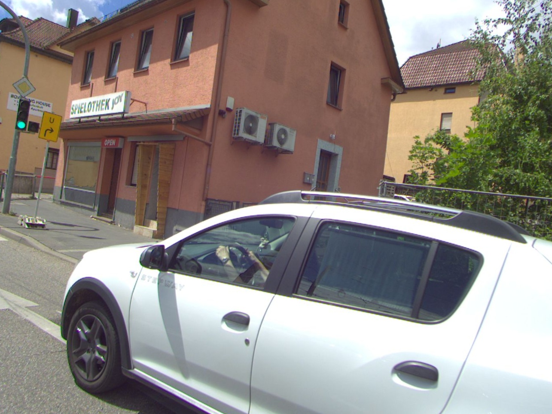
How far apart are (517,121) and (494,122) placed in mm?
437

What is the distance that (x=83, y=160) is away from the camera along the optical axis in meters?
15.7

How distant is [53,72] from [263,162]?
21855mm

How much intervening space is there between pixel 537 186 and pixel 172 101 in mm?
9080

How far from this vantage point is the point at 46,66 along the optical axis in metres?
26.9

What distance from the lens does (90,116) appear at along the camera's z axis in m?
13.6

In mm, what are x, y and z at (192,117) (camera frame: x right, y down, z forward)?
(-2012, -2055, 10103)

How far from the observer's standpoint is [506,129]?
8108 millimetres

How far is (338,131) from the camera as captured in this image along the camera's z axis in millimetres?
14504

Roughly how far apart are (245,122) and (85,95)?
8621mm

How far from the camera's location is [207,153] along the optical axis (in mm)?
10591

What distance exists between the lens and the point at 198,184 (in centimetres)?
1061

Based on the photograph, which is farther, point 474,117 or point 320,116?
point 320,116

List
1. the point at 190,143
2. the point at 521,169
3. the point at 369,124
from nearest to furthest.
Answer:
the point at 521,169 → the point at 190,143 → the point at 369,124

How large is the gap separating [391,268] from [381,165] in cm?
1434

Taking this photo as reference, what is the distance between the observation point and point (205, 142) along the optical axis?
1044 cm

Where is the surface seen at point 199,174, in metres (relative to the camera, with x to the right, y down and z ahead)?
(-1.93, -0.79, 10.62)

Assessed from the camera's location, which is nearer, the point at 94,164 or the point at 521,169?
the point at 521,169

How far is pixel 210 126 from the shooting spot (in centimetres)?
1058

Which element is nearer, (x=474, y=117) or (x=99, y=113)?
(x=474, y=117)

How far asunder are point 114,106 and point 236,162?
4.19 m

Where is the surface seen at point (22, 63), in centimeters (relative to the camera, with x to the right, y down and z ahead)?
(-1565, -850, 2585)

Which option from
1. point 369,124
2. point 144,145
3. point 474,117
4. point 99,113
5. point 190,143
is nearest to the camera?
point 474,117
